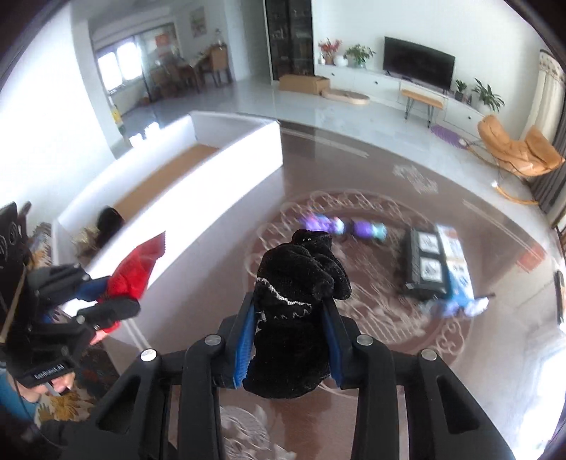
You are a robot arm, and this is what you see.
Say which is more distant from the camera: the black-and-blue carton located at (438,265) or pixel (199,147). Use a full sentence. Comparing how far the black-and-blue carton located at (438,265) and pixel (199,147) are from the camera, the farther is pixel (199,147).
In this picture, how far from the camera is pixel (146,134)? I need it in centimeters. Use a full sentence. Measured from the camera, pixel (146,134) is 219.8 cm away.
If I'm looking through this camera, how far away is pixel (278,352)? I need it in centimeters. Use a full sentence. The range from the camera to pixel (278,352) is 9.4 cm.
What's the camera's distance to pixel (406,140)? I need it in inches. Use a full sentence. Along the camera's viewing axis, pixel (406,140) is 60.7 in out.
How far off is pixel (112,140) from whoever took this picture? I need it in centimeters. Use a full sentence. The distance from the camera to pixel (112,140) is 211.0 cm.
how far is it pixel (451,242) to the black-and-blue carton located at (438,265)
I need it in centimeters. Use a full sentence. Measured point to point, pixel (451,242) and the black-and-blue carton located at (438,265) are 6.3 cm apart.
